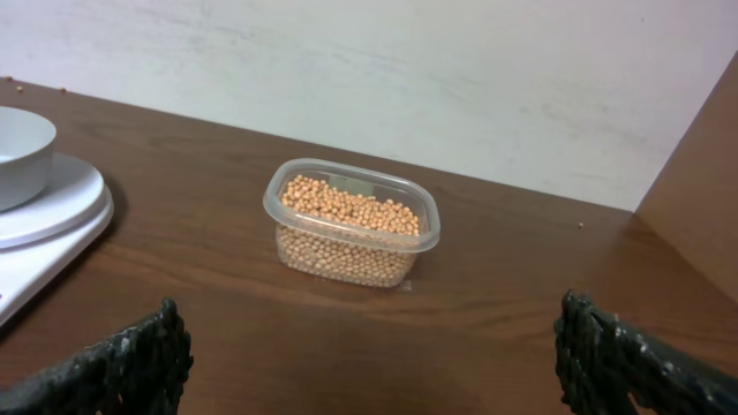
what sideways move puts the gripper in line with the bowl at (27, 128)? 28.0 cm to the left, more or less.
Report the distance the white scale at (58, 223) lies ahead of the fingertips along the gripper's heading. Around 17.5 cm to go.
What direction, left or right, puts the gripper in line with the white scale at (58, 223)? Looks like left.
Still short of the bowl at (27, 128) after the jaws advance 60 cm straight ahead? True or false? false
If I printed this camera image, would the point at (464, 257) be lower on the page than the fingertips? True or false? False.
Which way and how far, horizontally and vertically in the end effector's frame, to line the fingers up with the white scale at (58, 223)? Shift 23.3 cm to the left and 5.7 cm down.
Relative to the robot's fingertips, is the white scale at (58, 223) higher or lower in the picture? The white scale at (58, 223) is higher in the picture.
